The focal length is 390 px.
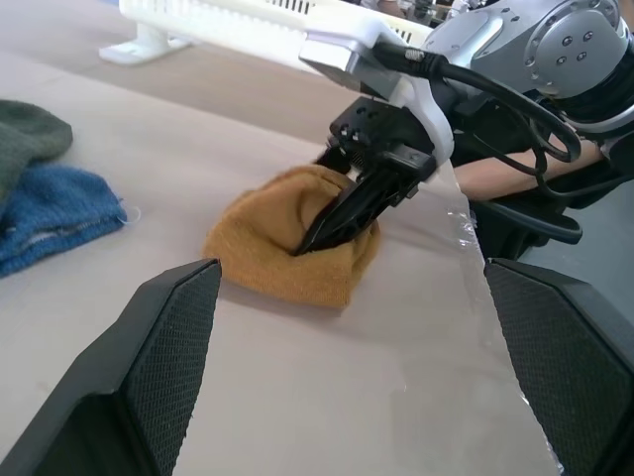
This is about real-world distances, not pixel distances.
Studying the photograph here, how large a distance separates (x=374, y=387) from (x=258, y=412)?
0.174 feet

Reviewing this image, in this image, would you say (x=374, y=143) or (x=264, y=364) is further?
(x=374, y=143)

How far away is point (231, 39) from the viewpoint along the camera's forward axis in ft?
1.162

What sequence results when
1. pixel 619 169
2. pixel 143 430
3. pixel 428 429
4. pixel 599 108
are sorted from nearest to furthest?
pixel 143 430 < pixel 428 429 < pixel 599 108 < pixel 619 169

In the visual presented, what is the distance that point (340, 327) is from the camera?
0.635 ft

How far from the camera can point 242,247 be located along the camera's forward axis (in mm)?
201

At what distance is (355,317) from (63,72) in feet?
1.203

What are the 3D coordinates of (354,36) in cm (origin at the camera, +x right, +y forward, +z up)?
(1.6, 17.0, 9.0)

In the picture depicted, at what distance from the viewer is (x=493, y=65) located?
8.66 inches

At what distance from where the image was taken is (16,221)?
0.576 feet

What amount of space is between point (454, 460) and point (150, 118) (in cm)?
32.8

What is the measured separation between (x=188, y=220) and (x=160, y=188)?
3.8cm

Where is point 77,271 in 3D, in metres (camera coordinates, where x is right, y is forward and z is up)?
(-0.114, 0.184, -0.015)

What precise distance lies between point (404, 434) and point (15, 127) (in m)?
0.283

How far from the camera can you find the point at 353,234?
8.62 inches

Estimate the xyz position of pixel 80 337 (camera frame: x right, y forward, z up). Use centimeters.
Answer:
(-9.6, 15.7, -4.0)

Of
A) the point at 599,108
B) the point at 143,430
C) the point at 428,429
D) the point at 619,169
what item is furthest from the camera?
the point at 619,169

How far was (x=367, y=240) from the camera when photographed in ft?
0.766

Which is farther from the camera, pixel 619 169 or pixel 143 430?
pixel 619 169

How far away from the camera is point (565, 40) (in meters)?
0.214

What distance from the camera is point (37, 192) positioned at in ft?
0.625

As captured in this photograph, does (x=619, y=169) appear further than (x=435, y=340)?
Yes

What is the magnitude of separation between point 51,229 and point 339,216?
0.143 meters
